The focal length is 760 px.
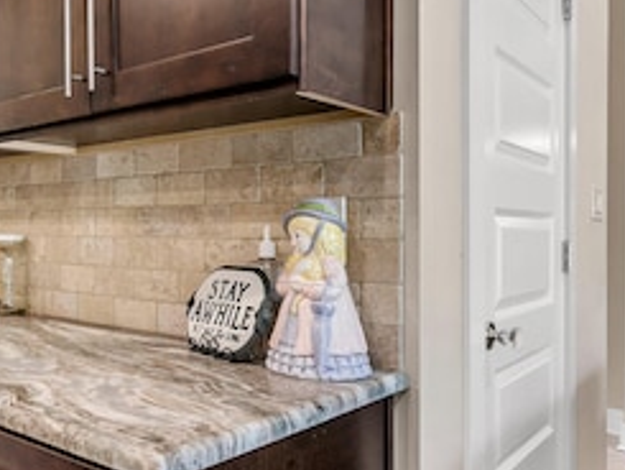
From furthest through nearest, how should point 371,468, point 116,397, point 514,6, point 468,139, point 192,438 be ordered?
point 514,6
point 468,139
point 371,468
point 116,397
point 192,438

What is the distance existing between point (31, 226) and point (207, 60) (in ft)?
3.76

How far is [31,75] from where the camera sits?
1.58 meters

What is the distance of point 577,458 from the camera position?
2428 millimetres

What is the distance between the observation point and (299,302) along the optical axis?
126cm

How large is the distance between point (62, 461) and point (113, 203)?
1098mm

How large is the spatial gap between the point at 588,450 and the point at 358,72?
5.93 ft

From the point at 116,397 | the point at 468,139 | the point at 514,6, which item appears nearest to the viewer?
the point at 116,397

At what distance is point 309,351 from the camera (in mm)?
1252

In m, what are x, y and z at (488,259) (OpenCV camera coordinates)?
(0.33, 0.06, 1.63)

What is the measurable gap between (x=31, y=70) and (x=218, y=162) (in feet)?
1.44

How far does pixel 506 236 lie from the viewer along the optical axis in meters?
1.80

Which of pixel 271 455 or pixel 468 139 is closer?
pixel 271 455

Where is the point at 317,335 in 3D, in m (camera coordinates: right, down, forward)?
(0.00, 0.17, 1.25)

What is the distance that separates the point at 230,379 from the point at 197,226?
53cm

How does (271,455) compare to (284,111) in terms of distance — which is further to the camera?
(284,111)

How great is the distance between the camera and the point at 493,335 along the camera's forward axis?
1641 mm

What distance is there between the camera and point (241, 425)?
0.94m

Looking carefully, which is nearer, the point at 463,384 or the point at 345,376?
the point at 345,376

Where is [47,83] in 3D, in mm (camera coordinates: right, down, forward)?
(-547, -311, 1539)

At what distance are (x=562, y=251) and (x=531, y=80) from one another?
516 mm

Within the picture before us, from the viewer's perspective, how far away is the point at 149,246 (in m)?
1.81

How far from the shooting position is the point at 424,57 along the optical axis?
4.53 ft
